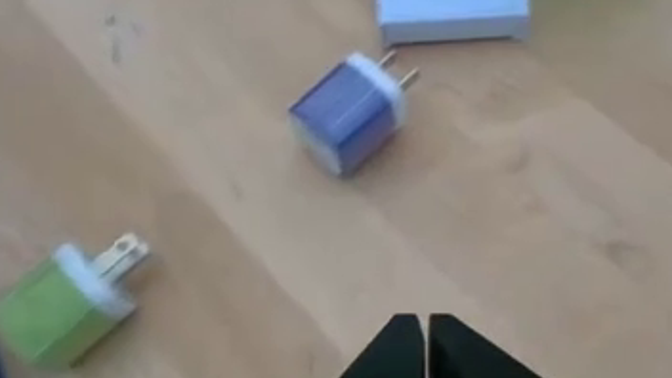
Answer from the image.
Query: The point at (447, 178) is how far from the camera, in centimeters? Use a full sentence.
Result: The point at (447, 178) lies at roughly 24 centimeters from the camera.
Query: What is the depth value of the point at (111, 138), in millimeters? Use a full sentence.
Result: The distance between the lens and the point at (111, 138) is 266 millimeters.
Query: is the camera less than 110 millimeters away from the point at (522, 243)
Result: no
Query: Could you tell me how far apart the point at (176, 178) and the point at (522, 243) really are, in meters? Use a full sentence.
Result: A straight line from the point at (176, 178) to the point at (522, 243) would be 0.14 meters long.
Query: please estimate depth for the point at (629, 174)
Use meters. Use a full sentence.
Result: The range from the camera to the point at (629, 174) is 0.23 meters.
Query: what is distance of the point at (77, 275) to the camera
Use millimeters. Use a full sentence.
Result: The point at (77, 275) has a depth from the camera of 206 millimeters.
